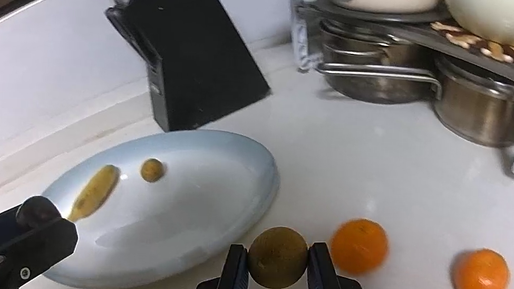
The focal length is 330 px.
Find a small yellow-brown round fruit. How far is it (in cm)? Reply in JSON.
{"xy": [279, 251], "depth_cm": 11.2}
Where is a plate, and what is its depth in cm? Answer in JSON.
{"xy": [150, 232], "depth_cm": 30.7}
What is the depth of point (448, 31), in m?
0.320
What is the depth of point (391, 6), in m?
0.367
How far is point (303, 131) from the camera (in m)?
0.420
